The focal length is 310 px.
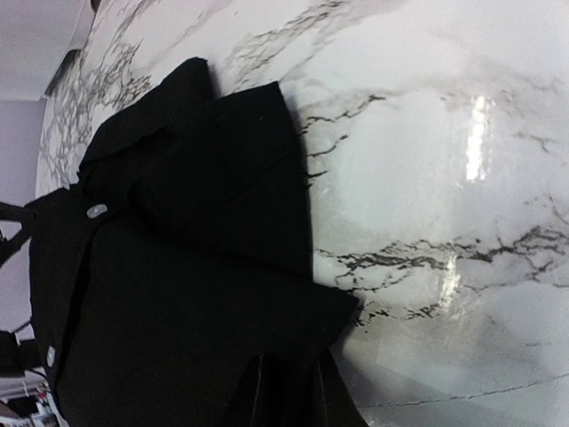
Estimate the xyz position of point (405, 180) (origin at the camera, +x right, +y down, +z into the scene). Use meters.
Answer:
(0.036, -0.009, 0.081)

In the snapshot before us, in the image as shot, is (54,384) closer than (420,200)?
No

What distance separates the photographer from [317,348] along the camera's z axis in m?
0.087

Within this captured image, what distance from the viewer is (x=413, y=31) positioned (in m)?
0.078

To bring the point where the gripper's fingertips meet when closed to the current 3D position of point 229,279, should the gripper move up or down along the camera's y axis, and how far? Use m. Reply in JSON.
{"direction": "up", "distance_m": 0.028}

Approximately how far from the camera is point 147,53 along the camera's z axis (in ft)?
0.607

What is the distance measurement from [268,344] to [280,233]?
38mm

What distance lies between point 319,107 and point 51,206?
0.614 ft

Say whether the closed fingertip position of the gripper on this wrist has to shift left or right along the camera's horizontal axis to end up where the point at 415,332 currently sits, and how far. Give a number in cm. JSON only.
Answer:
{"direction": "right", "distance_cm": 3.9}

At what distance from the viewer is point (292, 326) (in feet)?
0.298

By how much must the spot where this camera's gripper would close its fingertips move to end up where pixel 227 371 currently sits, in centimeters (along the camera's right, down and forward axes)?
(-1.9, 0.4, 0.2)

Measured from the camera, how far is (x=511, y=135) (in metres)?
0.062

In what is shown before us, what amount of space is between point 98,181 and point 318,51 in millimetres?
170

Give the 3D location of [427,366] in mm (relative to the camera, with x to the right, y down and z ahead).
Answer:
(44, 45, 74)

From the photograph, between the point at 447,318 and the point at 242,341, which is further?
the point at 242,341

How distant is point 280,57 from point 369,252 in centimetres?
8.0

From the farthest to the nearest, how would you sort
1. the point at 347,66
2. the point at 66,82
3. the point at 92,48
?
the point at 66,82 → the point at 92,48 → the point at 347,66

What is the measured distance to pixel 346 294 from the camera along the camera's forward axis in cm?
9.0

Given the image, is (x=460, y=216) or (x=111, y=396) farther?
(x=111, y=396)

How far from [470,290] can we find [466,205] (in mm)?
23

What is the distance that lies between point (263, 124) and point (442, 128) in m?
0.060

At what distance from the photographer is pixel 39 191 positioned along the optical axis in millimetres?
471

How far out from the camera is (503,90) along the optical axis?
2.47 inches

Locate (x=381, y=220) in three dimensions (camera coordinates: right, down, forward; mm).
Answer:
(30, 3, 86)

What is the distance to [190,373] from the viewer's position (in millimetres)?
101

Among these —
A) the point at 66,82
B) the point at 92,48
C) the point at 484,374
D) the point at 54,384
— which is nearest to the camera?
the point at 484,374

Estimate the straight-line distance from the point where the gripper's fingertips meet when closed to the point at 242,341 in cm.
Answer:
1.6
